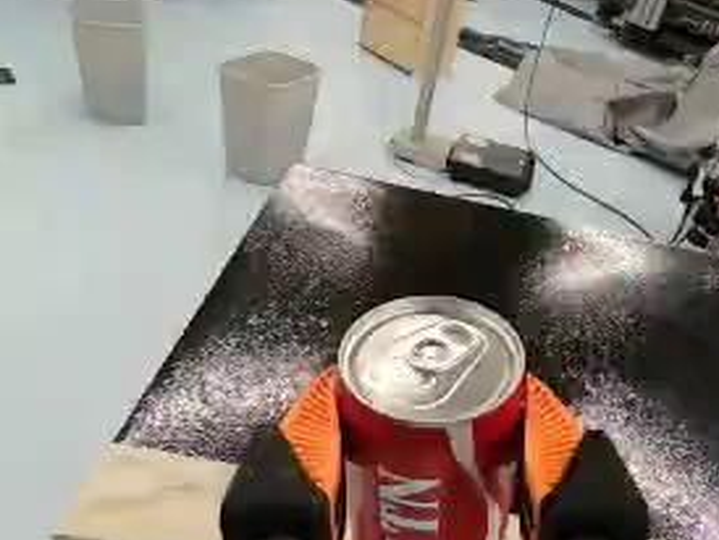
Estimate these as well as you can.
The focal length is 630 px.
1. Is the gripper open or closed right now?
The gripper is closed around an object, with its fingers held apart by it.
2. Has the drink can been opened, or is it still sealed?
It looks still sealed.
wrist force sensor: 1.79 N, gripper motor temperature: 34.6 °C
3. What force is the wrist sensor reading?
1.79 N
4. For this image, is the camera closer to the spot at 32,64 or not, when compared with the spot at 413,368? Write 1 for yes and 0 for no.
0
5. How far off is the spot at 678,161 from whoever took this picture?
9.3 feet.
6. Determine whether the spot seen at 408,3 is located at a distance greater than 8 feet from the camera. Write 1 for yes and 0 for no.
1
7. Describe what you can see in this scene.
A gripper with orange and black fingers is holding a red and silver drink can above a black surface with patches of white speckles. Behind it, two grey bins stand on a pale floor. There is also a wooden post on a base, a small black object beside it, some cables and a heap of grey-beige material.
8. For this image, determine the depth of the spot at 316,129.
9.1 feet.
